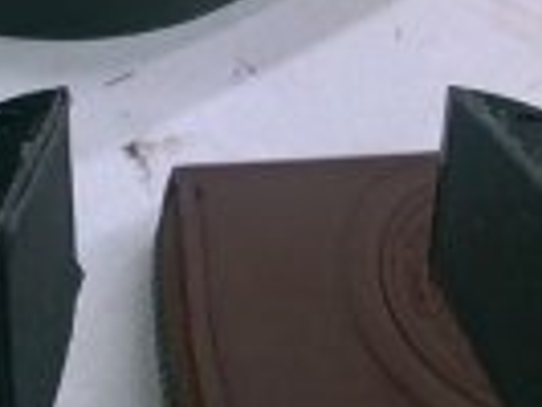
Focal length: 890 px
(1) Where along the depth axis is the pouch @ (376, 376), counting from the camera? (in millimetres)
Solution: Maybe 140 millimetres.
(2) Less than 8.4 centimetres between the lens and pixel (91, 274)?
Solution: no
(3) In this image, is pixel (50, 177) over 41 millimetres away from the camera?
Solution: yes
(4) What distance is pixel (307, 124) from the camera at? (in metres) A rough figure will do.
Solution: About 0.21 metres.
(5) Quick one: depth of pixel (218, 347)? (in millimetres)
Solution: Looks like 137 millimetres.
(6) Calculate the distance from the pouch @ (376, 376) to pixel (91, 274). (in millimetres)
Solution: Estimated: 61 millimetres.
